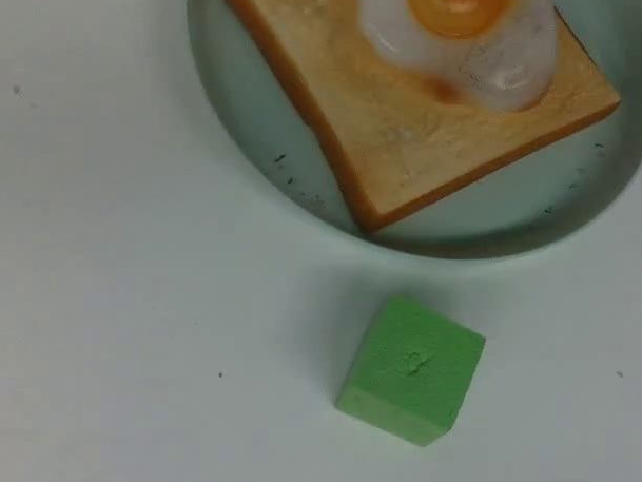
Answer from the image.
Along the viewing direction, how far away is point (547, 72)? Use metres. Tell me briefly. 0.358 metres.
Can you tell me whether point (177, 19) or point (105, 357) is closer to the camera? Tell me briefly. Closer: point (105, 357)
is the camera less than 0.5 metres away from point (163, 378)
(yes/no) yes
Let me know the depth of point (468, 54). Use metres. Answer in a sentence. I'd estimate 0.344 metres.
Point (337, 294) is how far from the camera? Use metres. Tell me briefly. Estimated at 0.335 metres.
Quick one: depth of point (59, 214)? Use metres. Tell me briefly. Roughly 0.328 metres from the viewpoint.
